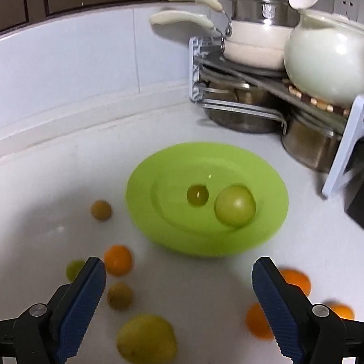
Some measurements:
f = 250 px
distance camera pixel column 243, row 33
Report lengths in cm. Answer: That's 38.6 cm.
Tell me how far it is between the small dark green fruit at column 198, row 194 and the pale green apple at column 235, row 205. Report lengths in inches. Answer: Estimated: 2.2 in.
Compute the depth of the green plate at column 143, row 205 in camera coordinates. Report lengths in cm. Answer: Around 31.7 cm.
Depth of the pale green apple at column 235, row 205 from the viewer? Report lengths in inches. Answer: Maybe 10.9 in.
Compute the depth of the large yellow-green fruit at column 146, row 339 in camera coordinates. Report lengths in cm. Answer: Its depth is about 16.2 cm.
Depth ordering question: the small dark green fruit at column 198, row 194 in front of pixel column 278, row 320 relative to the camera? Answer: No.
